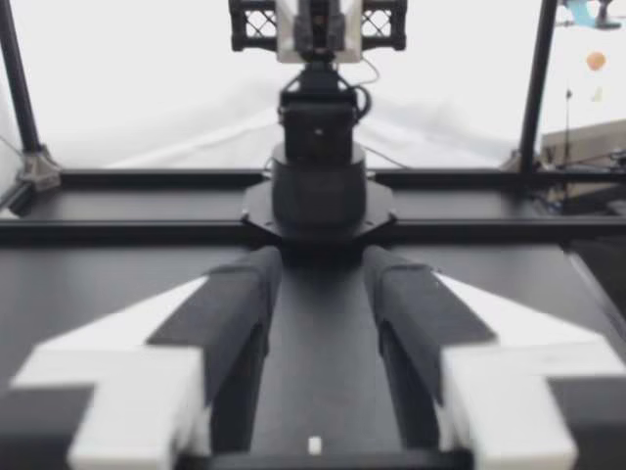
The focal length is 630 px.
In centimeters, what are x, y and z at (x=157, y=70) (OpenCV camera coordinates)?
(-28.6, -26.4, 102.2)

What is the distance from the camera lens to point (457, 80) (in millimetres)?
1041

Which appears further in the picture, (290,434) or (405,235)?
(405,235)

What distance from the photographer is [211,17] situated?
0.988 meters

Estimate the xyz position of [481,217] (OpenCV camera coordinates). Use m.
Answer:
(0.187, -0.018, 0.785)

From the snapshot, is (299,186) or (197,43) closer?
(299,186)

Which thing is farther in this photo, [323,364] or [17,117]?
[17,117]

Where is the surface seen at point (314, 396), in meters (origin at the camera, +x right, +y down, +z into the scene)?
(-0.015, 0.140, 0.533)

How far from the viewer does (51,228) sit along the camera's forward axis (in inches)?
30.41

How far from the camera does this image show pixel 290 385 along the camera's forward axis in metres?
0.545

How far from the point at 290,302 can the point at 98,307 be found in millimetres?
199

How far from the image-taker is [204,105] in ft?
3.501

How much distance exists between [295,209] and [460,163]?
0.360m

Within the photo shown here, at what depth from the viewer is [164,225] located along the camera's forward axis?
0.773 meters

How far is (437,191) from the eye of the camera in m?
0.888

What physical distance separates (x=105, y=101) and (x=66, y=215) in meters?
0.279

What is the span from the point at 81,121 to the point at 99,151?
5.5cm

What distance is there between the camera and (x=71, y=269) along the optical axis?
2.330 ft

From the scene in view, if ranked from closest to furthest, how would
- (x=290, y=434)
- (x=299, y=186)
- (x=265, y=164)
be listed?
1. (x=290, y=434)
2. (x=299, y=186)
3. (x=265, y=164)

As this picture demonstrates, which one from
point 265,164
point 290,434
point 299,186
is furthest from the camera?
point 265,164

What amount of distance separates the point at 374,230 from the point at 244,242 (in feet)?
0.524

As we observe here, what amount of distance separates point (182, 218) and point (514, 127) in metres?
0.568

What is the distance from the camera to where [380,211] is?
790 millimetres
